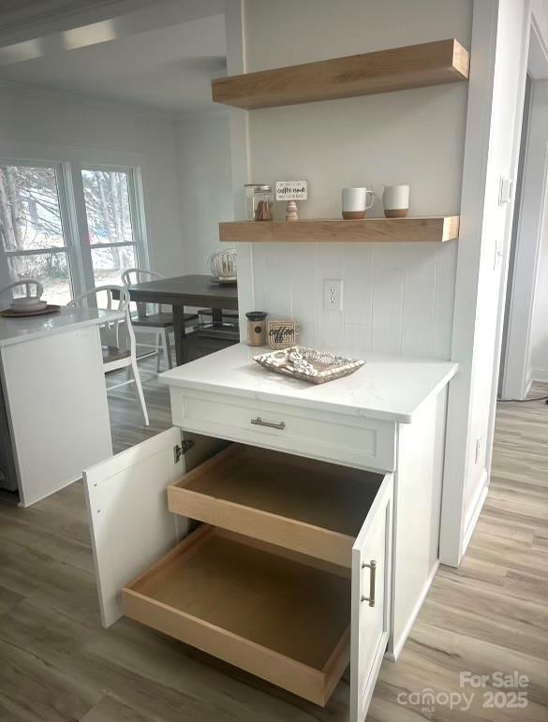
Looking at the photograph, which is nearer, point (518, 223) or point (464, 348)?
point (464, 348)

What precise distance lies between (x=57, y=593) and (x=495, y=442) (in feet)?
7.61

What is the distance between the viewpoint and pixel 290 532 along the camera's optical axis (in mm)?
1519

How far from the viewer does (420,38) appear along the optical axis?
1649 millimetres

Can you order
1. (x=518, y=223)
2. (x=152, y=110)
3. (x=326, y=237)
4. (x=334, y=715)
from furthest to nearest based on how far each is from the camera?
(x=152, y=110) → (x=518, y=223) → (x=326, y=237) → (x=334, y=715)

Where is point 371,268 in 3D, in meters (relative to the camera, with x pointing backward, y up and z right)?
(-1.90, 0.32, 0.34)

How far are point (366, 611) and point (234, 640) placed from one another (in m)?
0.39

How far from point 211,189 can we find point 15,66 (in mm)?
2237

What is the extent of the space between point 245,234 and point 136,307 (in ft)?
13.0

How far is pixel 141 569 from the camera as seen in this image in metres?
1.72

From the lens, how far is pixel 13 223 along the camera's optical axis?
4332mm

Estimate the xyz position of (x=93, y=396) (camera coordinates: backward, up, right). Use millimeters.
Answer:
(-2846, -184, -935)

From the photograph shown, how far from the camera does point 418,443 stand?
1589 mm

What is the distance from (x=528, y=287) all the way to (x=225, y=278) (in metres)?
2.03

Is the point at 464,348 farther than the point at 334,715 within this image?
Yes

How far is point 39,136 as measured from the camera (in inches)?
173

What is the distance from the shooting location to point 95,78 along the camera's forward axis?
411 centimetres

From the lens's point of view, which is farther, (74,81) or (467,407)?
(74,81)

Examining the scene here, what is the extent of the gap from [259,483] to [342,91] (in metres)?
1.30

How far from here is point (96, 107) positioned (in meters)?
4.85

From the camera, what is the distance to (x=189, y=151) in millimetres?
5707

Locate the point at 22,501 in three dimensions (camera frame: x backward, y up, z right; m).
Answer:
(-2.55, -0.65, -1.17)

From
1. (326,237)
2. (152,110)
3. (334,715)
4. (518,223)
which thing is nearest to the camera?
(334,715)
